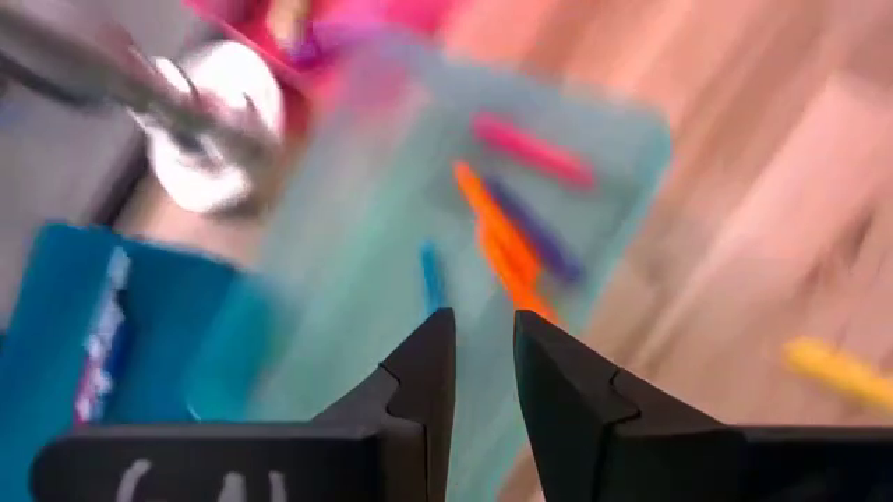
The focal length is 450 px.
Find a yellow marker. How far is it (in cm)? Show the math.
Pixel: (844, 374)
Edge pixels: (833, 388), (850, 356)
Span in the image = √((850 − 833)² + (388 − 356)²) = 36 px
Physical span ≈ 1.8 cm
Depth = focal length × physical span ÷ span in the image = 450 × 1.8 ÷ 36 = 22.5 cm
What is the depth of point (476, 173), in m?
0.30
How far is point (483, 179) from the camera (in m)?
0.29
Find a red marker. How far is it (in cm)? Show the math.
Pixel: (553, 161)
Edge pixels: (473, 122), (594, 182)
Span in the image = √((594 − 473)² + (182 − 122)²) = 135 px
Physical span ≈ 8.9 cm
Depth = focal length × physical span ÷ span in the image = 450 × 8.9 ÷ 135 = 29.7 cm
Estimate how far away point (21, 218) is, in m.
0.45
